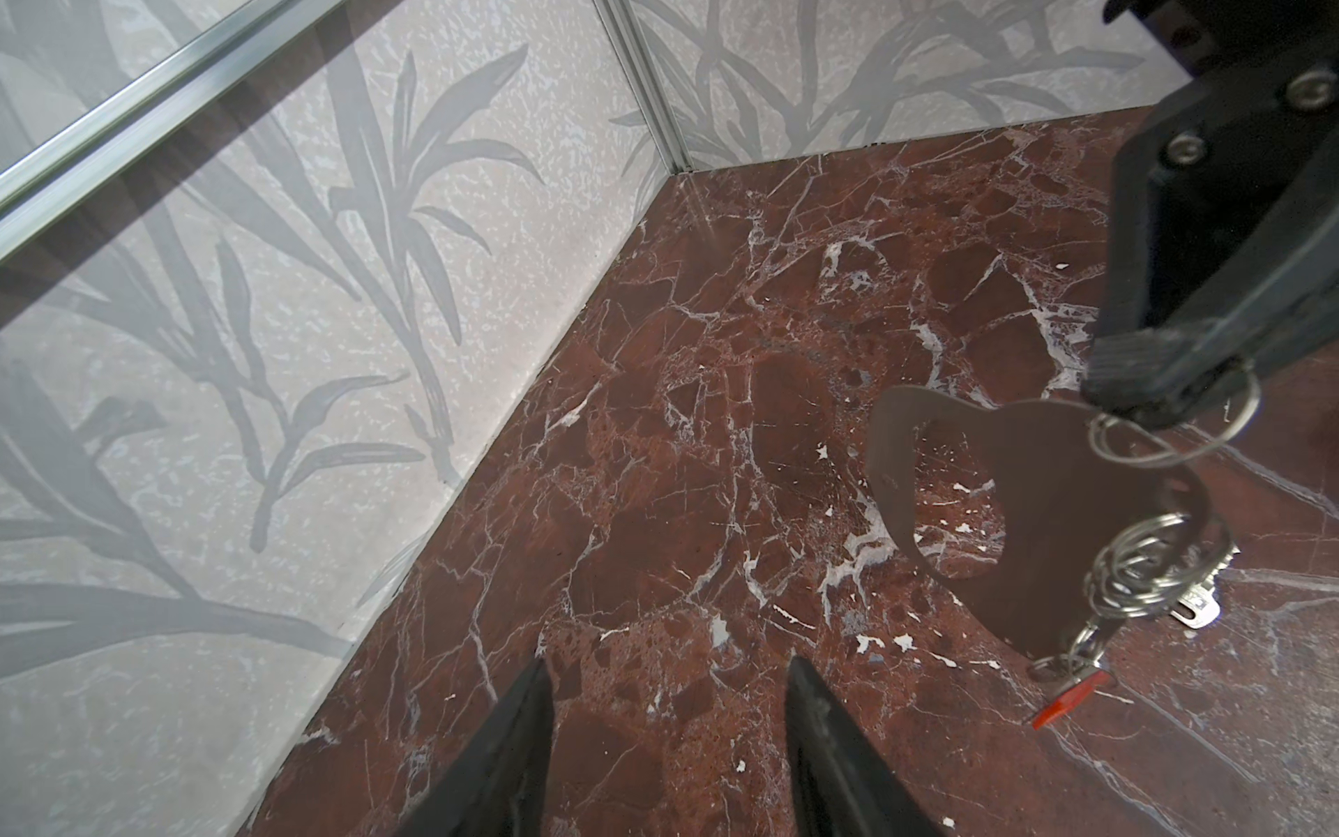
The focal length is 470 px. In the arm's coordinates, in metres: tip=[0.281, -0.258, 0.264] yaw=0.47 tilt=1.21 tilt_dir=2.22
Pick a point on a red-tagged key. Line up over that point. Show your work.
Red-tagged key: pixel (1072, 699)
Going straight down, the gripper lands at: (850, 787)
Error right in the image ≈ 0.123 m
Error up in the image ≈ 0.030 m
Image right, in the arm's axes = (cos(yaw), sin(yaw)) = (cos(0.47), sin(0.47)) = (0.892, 0.453)
Image up, in the arm's axes = (-sin(yaw), cos(yaw)) = (-0.453, 0.892)
Move = error right × image right + error up × image up = 0.123 × (0.892, 0.453) + 0.030 × (-0.453, 0.892) = (0.096, 0.082) m
Goal = tip + move = (0.281, -0.258) + (0.096, 0.082) = (0.377, -0.176) m
Distance to move = √(0.096² + 0.082²) = 0.126 m
Lined up before moving (within 0.02 m)? 0.126 ≥ 0.02, so no
